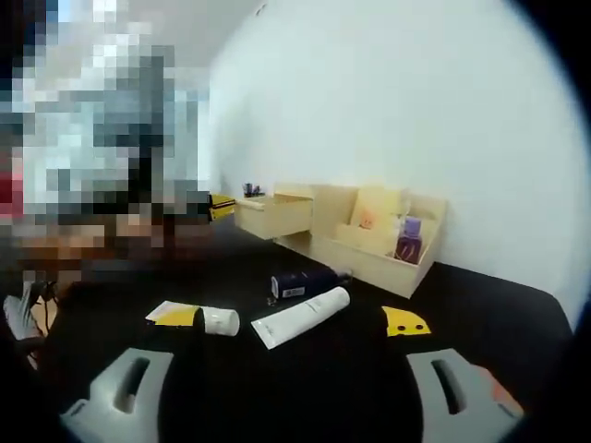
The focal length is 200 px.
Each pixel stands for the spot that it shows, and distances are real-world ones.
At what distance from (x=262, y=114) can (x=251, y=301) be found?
0.89m

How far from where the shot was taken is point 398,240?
0.27 meters

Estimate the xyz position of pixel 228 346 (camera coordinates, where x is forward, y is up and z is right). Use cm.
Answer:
(15.3, -12.2, -6.3)

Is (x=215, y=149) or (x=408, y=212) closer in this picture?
(x=408, y=212)

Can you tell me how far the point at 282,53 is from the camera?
0.69 meters

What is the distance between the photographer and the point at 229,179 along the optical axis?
1.23 metres

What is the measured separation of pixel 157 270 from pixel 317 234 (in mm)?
317

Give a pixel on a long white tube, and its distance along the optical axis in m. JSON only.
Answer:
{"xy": [319, 307], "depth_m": 0.199}

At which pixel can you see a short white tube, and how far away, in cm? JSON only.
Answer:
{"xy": [222, 321], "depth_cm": 16.1}

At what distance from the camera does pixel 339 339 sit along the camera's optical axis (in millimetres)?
172

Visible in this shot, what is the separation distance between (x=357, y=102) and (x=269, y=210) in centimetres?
42.6

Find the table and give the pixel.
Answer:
(499, 323)

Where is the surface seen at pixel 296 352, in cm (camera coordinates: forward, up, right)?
(15.5, -12.4, 0.3)

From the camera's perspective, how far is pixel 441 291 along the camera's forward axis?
23.9 cm

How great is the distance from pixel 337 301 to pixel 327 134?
20.70 inches

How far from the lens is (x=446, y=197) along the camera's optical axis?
0.34 metres

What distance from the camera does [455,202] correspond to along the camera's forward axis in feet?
1.05

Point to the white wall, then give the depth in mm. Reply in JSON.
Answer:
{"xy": [397, 111], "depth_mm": 388}

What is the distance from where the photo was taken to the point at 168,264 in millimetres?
314

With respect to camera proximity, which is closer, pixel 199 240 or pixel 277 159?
pixel 199 240

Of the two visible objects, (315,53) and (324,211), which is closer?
(324,211)

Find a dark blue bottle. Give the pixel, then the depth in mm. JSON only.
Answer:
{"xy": [301, 283], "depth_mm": 251}

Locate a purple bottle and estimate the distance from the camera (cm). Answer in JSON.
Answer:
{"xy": [409, 242], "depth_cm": 25.4}
